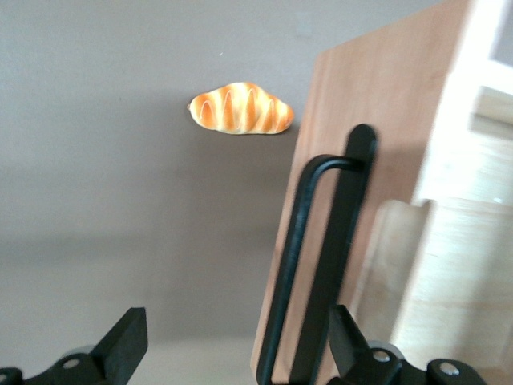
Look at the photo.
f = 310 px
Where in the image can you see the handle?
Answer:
x=325, y=256
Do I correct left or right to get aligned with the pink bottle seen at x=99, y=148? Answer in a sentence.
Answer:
I can't answer that: there isn't a pink bottle in the photo.
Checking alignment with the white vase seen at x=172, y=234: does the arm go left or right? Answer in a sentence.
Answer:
I don't see the white vase anywhere in the frame.
